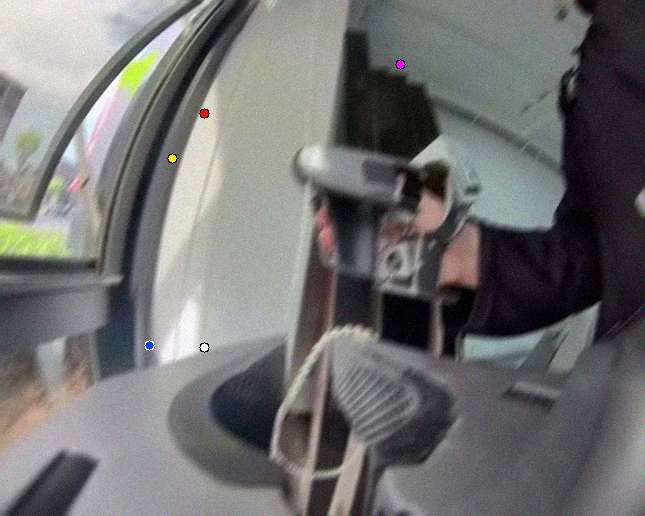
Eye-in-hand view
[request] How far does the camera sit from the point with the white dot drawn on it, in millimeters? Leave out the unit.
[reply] 267
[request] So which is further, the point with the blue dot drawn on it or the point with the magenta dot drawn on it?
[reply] point with the magenta dot drawn on it
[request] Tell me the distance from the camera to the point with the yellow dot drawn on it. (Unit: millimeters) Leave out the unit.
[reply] 252
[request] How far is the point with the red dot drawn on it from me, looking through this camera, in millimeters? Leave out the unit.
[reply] 270
